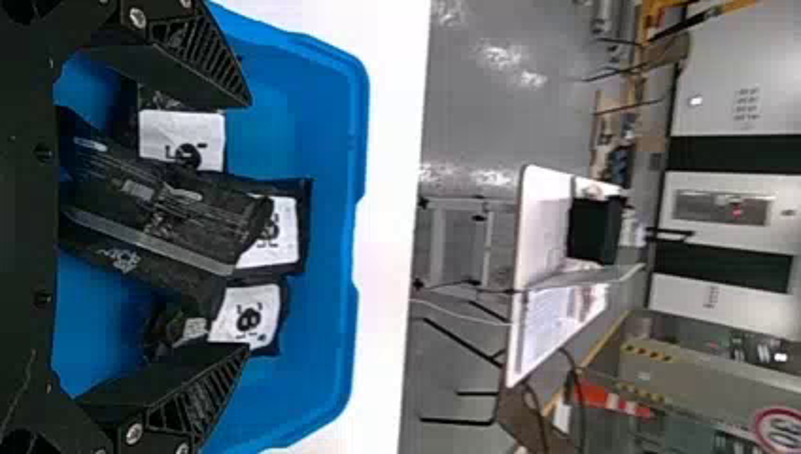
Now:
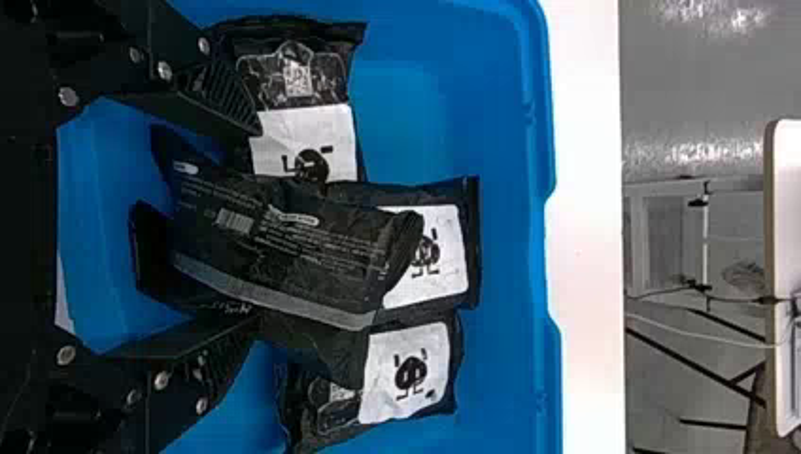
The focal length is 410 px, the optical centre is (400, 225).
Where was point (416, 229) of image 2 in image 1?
[267, 211]
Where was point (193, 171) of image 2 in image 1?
[103, 149]
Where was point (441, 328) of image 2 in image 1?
[273, 288]
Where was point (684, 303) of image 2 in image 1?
[463, 295]
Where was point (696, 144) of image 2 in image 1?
[488, 172]
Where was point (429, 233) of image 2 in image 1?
[273, 217]
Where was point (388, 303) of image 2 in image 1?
[240, 263]
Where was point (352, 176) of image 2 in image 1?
[218, 168]
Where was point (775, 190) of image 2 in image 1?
[523, 214]
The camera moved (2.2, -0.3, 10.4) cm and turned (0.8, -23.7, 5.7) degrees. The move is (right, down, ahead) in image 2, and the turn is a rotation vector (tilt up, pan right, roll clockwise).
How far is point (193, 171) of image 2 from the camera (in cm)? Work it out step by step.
In image 1: (103, 149)
Lens distortion: small
Without the rotation = (103, 149) rotated by (-0.8, 23.7, -5.7) degrees = (307, 185)
Disparity in x = 307 - 193 = 114 px
Pixels from centre = 307 - 400 = -93 px
Depth = (focal length × move right - pixels from centre × move ahead) / disparity = (410 × 2.2 - (-93) × 10.4) / 114 = (902 - (-967.2)) / 114 = 1869.2 / 114 = 16.4 cm
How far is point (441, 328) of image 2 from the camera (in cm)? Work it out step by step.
In image 1: (273, 288)
Lens distortion: small
Without the rotation = (273, 288) rotated by (-0.8, 23.7, -5.7) degrees = (453, 295)
Disparity in y = 295 - 328 = -33 px
Pixels from centre = 295 - 225 = 70 px
Depth = (focal length × move down - pixels from centre × move ahead) / disparity = (410 × (-0.3) - 70 × 10.4) / (-33) = (-123 - 728) / (-33) = -851 / (-33) = 25.8 cm
